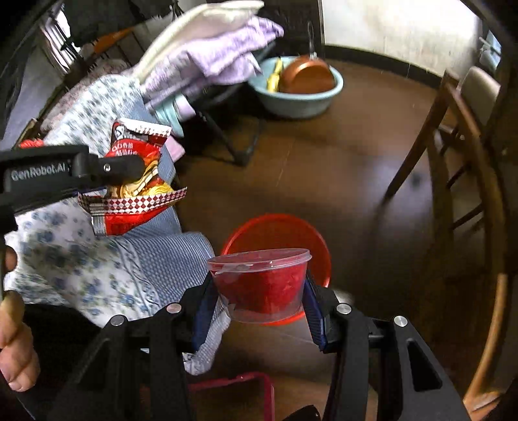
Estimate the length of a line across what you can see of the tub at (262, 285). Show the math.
Physical size ≈ 4.6 cm
Edges: (218, 292), (304, 282)
Apparent size = √((304 - 218)² + (292 - 282)²) = 87 px
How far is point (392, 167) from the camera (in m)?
0.569
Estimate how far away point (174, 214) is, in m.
0.463
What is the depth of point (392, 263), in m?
0.464
